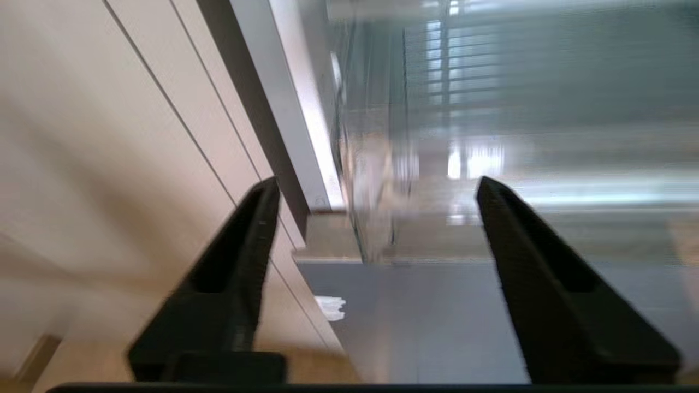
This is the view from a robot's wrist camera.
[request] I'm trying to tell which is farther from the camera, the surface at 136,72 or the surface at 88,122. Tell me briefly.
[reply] It's the surface at 88,122.
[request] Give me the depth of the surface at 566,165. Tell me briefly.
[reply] That's 332 mm.
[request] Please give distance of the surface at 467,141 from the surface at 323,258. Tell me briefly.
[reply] About 185 mm, straight-line.
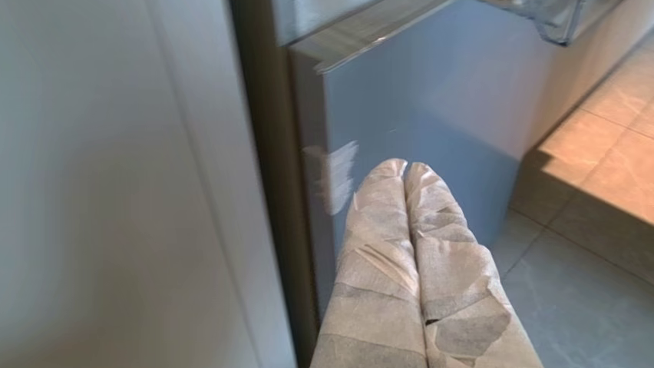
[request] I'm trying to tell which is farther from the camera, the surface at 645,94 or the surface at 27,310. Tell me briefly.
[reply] It's the surface at 645,94.
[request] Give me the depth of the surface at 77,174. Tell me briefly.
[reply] That's 414 mm.
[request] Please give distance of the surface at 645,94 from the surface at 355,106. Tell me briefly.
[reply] About 1633 mm, straight-line.
